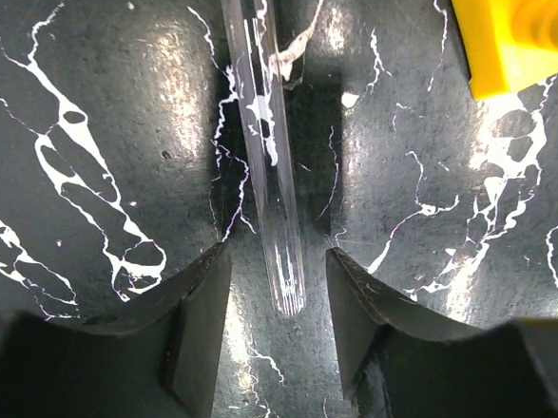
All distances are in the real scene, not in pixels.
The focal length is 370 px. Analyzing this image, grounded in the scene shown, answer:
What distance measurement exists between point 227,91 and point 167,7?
31 millimetres

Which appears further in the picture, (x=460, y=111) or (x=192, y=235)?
(x=192, y=235)

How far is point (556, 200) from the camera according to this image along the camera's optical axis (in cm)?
15.0

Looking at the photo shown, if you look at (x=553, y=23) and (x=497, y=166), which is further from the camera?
(x=497, y=166)

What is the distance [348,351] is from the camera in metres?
0.105

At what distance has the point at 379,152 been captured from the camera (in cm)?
13.9

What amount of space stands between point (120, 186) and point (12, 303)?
0.086 metres

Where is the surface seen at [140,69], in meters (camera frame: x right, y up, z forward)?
(-0.046, 0.047, 0.123)

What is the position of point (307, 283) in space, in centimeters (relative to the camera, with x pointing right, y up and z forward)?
(1.3, -3.4, 16.9)

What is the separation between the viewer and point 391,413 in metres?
0.072

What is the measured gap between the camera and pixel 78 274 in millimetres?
165

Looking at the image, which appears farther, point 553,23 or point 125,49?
point 125,49

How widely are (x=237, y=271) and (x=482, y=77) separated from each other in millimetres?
120

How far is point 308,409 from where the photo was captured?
216 millimetres

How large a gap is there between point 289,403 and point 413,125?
168 mm

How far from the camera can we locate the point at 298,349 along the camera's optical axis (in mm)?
191

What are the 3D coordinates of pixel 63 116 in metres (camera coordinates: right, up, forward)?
(-0.076, 0.033, 0.130)

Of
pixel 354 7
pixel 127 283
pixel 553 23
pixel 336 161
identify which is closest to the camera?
pixel 553 23

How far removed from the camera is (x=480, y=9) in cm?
10.6

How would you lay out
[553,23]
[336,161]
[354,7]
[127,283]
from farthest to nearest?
[127,283] → [336,161] → [354,7] → [553,23]

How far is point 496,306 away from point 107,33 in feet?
0.659

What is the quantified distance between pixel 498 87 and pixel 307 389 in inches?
6.89

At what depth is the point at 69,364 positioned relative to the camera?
4.1 cm
